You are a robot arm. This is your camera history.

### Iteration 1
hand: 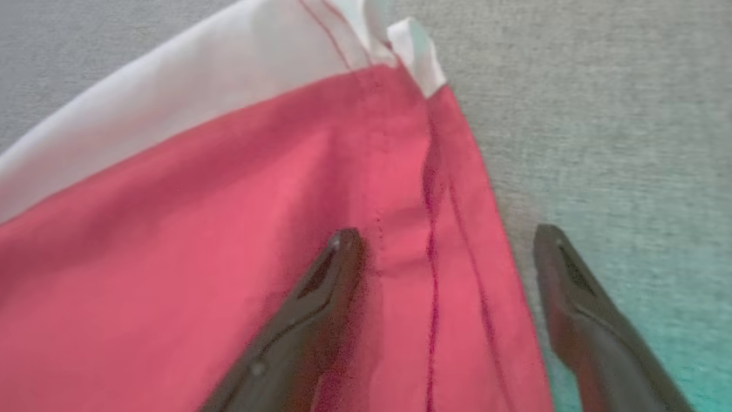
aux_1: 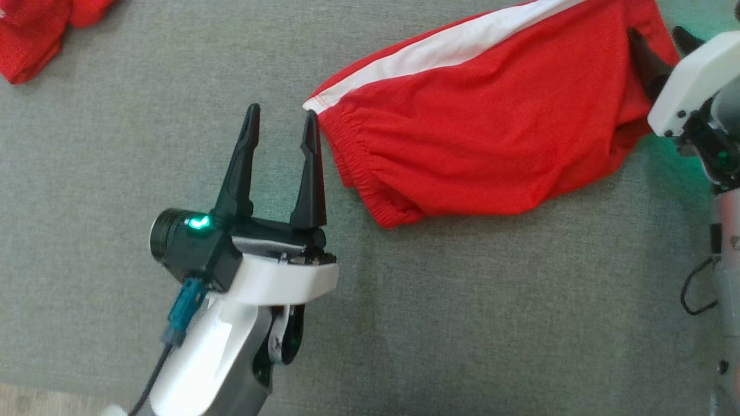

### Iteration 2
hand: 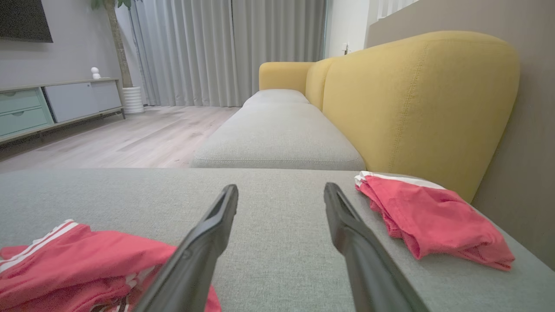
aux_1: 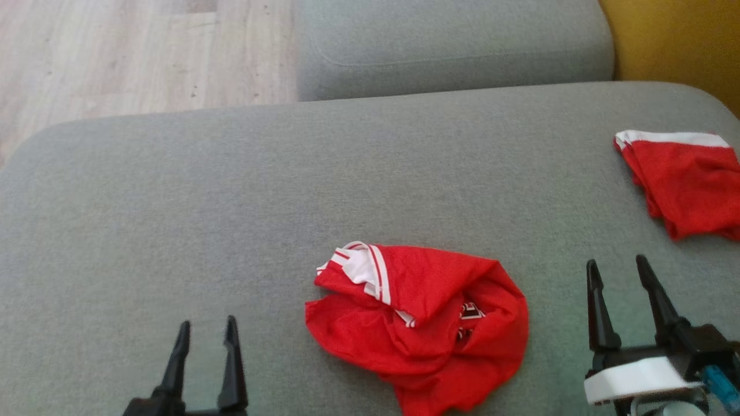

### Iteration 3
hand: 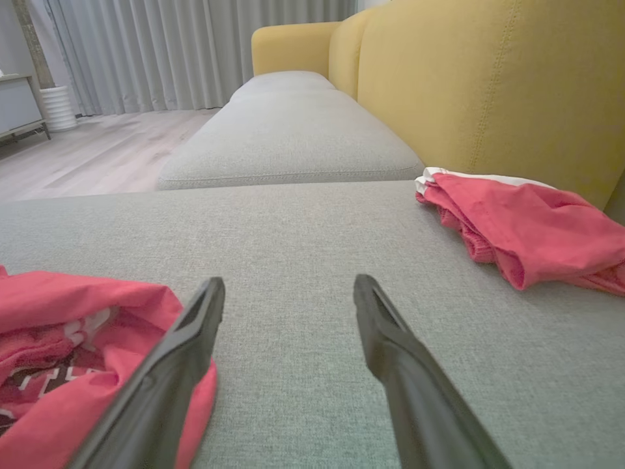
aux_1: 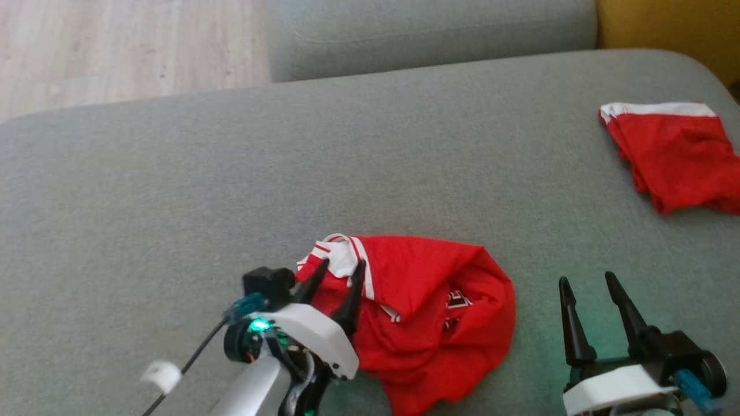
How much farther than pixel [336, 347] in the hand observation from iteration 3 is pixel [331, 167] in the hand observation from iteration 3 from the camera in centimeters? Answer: About 42.4 centimeters.
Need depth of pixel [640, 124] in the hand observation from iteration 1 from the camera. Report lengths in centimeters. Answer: About 9.2 centimeters.
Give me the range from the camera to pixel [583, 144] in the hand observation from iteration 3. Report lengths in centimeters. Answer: About 56.7 centimeters.
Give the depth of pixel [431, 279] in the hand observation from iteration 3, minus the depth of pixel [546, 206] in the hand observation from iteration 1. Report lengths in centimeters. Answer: 15.6 centimeters.
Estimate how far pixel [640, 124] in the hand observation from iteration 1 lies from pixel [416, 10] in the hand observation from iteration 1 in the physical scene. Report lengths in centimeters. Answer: About 7.9 centimeters.
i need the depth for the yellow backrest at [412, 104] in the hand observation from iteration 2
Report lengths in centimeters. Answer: About 52.9 centimeters.
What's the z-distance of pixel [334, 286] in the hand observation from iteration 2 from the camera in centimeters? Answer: About 21.0 centimeters.
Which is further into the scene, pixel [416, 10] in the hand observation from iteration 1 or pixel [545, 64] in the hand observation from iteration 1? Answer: Pixel [416, 10] in the hand observation from iteration 1.
